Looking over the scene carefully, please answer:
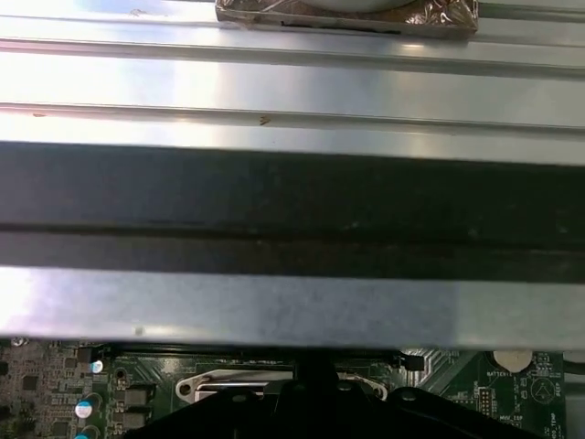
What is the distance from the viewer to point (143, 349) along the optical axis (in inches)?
6.92

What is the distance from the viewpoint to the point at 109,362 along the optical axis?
0.174m

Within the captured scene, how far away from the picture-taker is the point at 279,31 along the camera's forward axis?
0.733ft

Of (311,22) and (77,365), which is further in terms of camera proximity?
(311,22)

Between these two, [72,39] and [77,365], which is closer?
[77,365]

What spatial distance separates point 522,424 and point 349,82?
209 mm

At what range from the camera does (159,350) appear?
0.176m

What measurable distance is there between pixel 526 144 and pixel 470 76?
0.055 meters

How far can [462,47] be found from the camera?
0.227 meters

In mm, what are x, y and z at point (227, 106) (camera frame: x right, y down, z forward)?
(-38, -71, 220)

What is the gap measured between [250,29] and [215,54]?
2.7 cm

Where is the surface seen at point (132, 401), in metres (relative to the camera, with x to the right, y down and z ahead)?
(-0.073, 0.083, 0.167)

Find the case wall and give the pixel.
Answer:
(292, 202)

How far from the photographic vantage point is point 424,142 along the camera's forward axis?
22.3 cm

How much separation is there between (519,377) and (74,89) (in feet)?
0.966

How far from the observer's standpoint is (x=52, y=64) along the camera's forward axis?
0.711 feet

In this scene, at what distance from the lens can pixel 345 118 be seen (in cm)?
22.3
